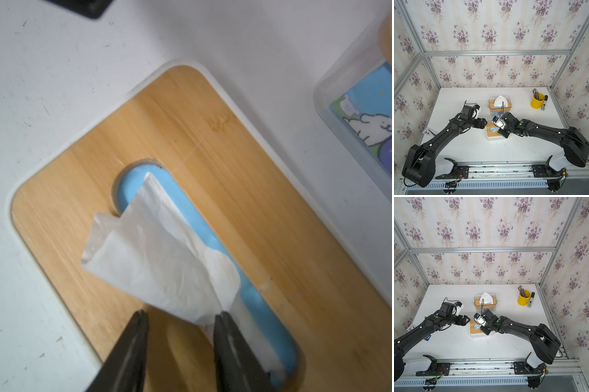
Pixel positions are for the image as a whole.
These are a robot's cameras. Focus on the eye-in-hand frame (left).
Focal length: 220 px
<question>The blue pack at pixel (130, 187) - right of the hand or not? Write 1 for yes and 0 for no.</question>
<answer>0</answer>
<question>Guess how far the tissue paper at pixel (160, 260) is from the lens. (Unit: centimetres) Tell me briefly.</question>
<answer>That's 9.0 centimeters.</answer>
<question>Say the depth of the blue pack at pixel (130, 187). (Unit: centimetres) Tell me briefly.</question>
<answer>The depth is 11.0 centimeters.</answer>
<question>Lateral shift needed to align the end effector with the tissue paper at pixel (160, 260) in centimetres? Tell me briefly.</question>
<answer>Best guess: 0.7 centimeters left.</answer>
